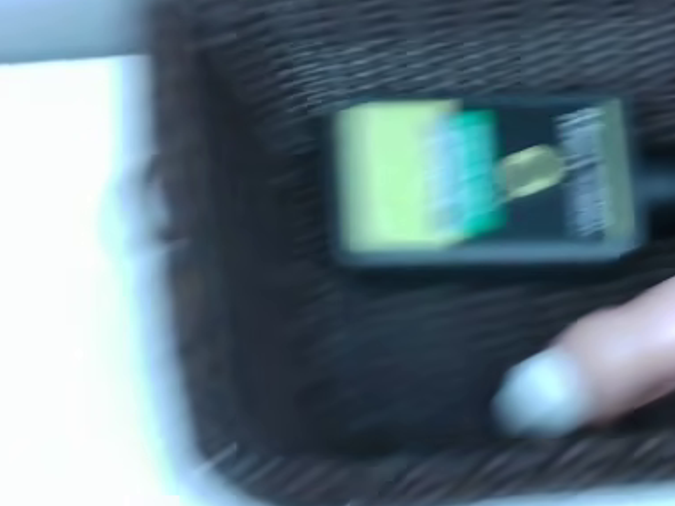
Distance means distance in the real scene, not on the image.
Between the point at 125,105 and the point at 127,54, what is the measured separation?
0.196 feet

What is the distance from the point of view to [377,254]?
38.5 cm

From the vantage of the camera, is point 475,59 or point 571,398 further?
point 475,59

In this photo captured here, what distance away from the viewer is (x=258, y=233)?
39.0 cm

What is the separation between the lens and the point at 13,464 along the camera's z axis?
386 mm

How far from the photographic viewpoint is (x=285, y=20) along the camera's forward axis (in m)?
0.395

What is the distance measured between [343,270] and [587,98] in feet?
0.366

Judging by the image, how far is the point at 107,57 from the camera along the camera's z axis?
1.592 feet

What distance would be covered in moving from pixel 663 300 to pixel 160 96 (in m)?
0.181

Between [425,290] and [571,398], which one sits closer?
[571,398]

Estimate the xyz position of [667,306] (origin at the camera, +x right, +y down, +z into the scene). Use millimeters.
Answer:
(110, 18, 356)

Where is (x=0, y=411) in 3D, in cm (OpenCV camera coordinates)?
(-11.9, 5.6, 39.3)

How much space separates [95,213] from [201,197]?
77mm

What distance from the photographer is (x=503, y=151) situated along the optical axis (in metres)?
0.394

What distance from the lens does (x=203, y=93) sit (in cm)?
37.6

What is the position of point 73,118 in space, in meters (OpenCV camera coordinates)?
(-0.102, -0.052, 0.432)

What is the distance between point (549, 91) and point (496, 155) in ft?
0.146

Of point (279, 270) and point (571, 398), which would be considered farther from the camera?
point (279, 270)

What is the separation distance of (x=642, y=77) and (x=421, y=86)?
8.6 centimetres

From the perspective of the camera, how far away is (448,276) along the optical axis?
1.300ft

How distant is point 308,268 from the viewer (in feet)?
1.329
